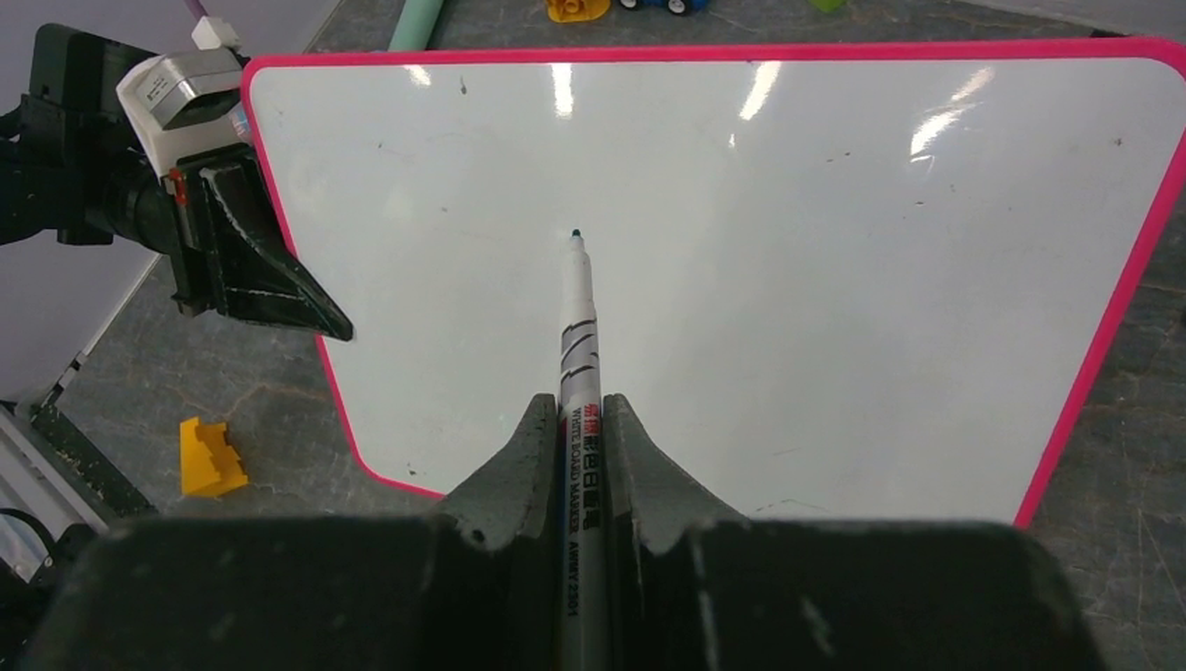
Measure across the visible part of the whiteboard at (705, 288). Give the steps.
Actual size ≈ 38.3 cm
Opposite edges: (333, 295), (1135, 280)
Size in the image = √((1135 − 333)² + (295 − 280)²) = 802 px
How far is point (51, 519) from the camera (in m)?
0.565
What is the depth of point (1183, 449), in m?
0.347
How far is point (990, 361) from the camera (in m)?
0.239
